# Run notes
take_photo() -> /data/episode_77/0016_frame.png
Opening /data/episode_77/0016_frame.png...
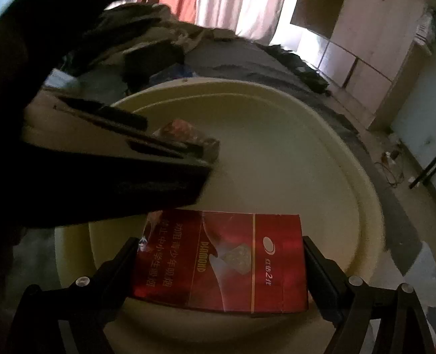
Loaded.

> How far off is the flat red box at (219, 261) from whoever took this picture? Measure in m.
approx. 0.087m
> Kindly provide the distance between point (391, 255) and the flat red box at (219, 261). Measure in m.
approx. 0.232m
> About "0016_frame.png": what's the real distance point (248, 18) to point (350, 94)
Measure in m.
approx. 1.135m
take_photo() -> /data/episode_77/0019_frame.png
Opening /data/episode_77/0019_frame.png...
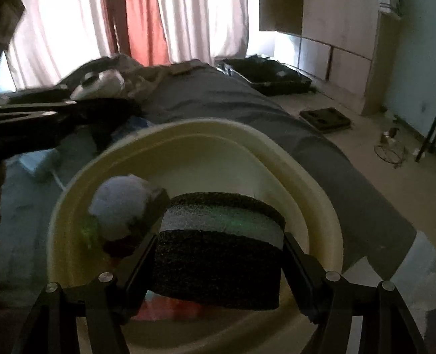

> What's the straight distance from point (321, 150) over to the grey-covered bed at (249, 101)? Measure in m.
approx. 0.164m
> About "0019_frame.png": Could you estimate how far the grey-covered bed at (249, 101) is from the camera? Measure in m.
approx. 0.365m
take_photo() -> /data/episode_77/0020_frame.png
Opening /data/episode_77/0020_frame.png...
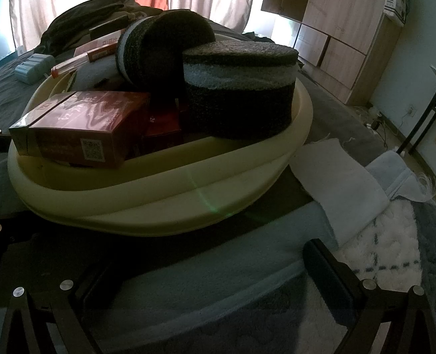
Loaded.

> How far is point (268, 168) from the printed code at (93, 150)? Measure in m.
approx. 0.082m
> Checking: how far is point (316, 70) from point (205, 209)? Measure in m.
approx. 1.878m
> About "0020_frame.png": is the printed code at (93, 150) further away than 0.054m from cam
yes
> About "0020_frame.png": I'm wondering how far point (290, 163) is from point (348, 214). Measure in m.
approx. 0.055m
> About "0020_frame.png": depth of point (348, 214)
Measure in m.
approx. 0.118m
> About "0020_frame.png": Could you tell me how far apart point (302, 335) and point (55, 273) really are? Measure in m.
approx. 0.134m
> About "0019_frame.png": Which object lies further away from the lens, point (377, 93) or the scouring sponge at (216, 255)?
point (377, 93)
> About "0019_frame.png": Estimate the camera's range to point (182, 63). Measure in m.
approx. 0.492m
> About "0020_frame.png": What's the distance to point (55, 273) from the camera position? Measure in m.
approx. 0.082m
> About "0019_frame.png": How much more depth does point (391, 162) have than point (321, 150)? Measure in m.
approx. 0.657m
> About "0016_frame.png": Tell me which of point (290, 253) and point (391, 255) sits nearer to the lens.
point (290, 253)
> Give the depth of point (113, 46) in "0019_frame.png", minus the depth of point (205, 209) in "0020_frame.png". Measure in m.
1.114m
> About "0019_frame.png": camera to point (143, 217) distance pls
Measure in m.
approx. 0.173m
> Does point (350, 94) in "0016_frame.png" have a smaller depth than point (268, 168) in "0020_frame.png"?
no
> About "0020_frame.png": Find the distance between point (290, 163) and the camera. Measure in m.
approx. 0.145m
